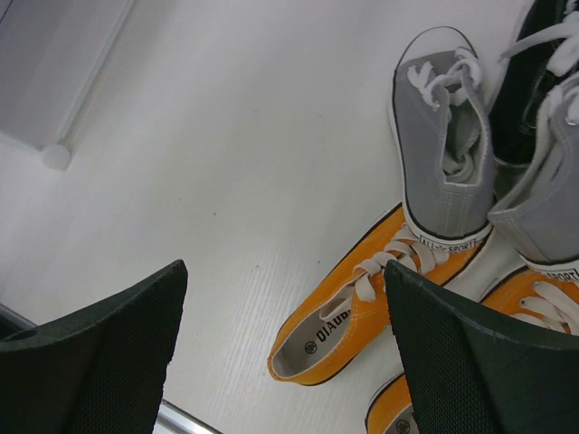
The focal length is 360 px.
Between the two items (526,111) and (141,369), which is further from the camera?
(526,111)

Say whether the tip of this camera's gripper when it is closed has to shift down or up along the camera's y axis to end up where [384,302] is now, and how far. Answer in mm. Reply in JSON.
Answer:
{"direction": "down", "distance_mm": 47}

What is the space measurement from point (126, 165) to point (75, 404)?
45.1 centimetres

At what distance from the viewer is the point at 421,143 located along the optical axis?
0.971 feet

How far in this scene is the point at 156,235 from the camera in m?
0.43

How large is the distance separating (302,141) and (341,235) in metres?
0.12

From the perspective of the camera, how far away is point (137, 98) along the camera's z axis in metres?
0.50

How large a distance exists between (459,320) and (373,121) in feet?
1.11

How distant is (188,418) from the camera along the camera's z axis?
36.6 cm

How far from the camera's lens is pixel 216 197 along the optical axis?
42.2 cm

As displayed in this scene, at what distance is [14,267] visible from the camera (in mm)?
483

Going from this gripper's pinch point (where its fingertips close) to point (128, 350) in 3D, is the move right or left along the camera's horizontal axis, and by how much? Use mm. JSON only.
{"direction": "left", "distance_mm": 41}

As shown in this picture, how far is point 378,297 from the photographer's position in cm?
28.3

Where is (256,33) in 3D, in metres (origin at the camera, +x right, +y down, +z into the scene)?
(-0.042, -0.248, 0.470)

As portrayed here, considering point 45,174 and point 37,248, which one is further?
point 45,174

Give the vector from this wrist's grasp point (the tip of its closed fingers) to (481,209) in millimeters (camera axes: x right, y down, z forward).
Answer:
(134, -27, 92)

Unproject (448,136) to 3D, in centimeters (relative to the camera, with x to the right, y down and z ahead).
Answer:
(13.6, -6.9, 29.9)

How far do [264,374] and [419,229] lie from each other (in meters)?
0.21

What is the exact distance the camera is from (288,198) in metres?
0.40

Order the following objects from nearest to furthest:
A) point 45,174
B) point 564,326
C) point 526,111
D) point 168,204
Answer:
point 564,326 < point 526,111 < point 168,204 < point 45,174

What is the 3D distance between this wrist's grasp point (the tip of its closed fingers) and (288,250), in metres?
0.23

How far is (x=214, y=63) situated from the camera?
0.48 meters

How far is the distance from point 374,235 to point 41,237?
448 mm

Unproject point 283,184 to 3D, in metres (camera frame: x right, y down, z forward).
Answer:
(-0.005, -0.038, 0.403)

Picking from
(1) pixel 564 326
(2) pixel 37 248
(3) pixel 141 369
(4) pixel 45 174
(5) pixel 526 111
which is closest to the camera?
(3) pixel 141 369

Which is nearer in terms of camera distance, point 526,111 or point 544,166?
point 544,166

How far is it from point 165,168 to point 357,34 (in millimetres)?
291
